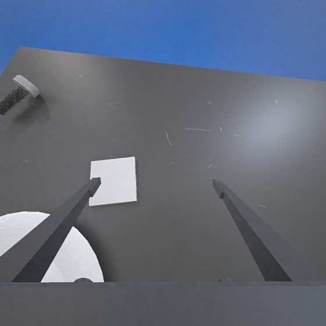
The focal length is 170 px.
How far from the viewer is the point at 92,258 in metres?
0.203

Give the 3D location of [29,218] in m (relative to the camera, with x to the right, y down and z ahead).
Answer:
(-0.176, 0.073, 0.223)

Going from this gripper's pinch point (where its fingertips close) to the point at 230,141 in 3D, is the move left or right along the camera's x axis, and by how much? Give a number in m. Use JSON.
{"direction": "right", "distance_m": 0.112}

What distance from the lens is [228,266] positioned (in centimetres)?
21.0

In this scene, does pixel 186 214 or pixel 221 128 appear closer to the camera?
pixel 186 214

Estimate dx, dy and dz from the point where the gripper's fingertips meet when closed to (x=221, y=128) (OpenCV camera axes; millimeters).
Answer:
(100, -70, 156)

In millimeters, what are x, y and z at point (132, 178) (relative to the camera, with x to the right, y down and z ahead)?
(-45, 23, 248)

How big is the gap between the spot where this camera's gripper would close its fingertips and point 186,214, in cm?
13.1

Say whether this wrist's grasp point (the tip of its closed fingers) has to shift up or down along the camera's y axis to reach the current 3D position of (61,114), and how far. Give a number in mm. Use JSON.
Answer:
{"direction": "up", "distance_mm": 99}

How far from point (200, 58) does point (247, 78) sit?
1268 millimetres

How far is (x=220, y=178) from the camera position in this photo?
0.249 meters

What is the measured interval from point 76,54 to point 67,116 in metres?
0.152

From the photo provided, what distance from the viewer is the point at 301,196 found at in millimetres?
236

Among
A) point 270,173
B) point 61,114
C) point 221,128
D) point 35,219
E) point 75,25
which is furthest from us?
point 75,25

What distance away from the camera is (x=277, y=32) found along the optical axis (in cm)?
144.2

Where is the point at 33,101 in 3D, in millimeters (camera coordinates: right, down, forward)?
(-239, -113, 312)

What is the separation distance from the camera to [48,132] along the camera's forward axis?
28.7cm

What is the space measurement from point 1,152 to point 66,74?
0.593 feet

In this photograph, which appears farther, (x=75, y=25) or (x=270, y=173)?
(x=75, y=25)

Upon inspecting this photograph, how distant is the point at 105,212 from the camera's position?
0.782ft

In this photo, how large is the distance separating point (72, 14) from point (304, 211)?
7.538 feet

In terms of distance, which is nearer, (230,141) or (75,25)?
(230,141)

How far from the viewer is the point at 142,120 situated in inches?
11.37

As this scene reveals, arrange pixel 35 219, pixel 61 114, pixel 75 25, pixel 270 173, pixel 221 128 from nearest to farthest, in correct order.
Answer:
pixel 35 219 → pixel 270 173 → pixel 221 128 → pixel 61 114 → pixel 75 25

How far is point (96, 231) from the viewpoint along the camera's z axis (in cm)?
23.0

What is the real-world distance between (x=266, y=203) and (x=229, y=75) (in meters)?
0.234

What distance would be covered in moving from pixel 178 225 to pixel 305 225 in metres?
0.166
